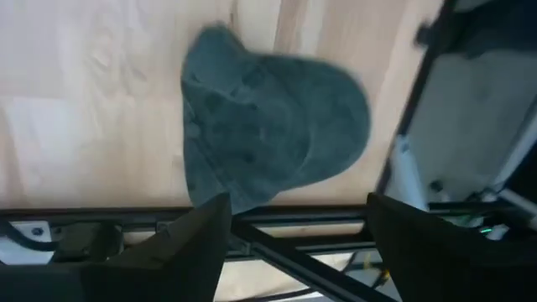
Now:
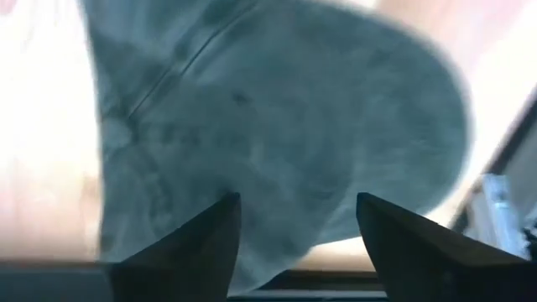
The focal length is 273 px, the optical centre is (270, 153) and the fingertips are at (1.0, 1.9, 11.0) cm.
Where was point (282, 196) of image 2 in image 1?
[277, 153]
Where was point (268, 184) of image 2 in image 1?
[270, 148]
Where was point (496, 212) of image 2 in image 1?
[402, 158]
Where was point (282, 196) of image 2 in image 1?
[277, 153]
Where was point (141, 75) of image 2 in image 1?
[204, 100]
